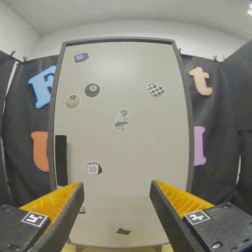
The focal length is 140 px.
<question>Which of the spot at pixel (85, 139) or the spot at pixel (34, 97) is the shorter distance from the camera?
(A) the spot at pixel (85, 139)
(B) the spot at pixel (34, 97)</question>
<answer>(A) the spot at pixel (85, 139)</answer>
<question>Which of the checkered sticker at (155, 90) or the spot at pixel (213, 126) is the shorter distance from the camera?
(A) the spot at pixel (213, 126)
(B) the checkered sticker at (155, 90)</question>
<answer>(B) the checkered sticker at (155, 90)</answer>
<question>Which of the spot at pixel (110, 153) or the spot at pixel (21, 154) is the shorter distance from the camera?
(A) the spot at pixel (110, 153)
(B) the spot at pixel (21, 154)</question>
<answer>(A) the spot at pixel (110, 153)</answer>
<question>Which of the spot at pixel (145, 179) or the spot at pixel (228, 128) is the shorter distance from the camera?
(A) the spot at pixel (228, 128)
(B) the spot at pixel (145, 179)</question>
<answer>(B) the spot at pixel (145, 179)</answer>
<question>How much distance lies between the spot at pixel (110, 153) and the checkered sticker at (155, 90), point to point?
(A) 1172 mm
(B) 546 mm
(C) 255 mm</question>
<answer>(C) 255 mm</answer>
